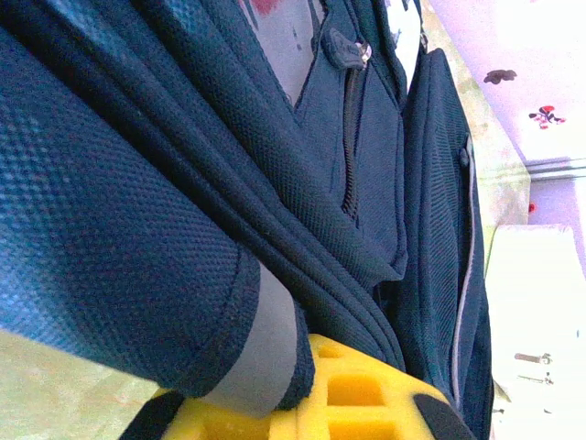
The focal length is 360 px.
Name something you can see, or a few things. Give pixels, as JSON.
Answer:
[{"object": "student bag", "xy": [137, 229]}]

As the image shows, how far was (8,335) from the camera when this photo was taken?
0.141 m

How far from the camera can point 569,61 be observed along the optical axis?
1.578ft

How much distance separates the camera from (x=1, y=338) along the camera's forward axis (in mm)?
139

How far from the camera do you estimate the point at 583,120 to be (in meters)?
0.584

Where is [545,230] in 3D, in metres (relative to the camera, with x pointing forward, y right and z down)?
(0.508, 0.360, 0.015)

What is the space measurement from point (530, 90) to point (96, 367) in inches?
25.44

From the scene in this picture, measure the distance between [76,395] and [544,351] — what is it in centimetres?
48.2

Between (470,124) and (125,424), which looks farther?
(470,124)

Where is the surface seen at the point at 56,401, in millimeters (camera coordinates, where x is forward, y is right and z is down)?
(151, -100, 77)

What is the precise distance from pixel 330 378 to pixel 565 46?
0.579 meters

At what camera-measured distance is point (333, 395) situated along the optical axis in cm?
6.8

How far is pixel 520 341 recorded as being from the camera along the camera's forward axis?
443 millimetres

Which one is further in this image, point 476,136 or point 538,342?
point 476,136

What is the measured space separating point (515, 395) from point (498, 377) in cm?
5.4

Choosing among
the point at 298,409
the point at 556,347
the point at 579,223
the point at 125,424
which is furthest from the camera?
the point at 579,223

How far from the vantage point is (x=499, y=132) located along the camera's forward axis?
1.947ft

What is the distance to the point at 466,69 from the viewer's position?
19.46 inches
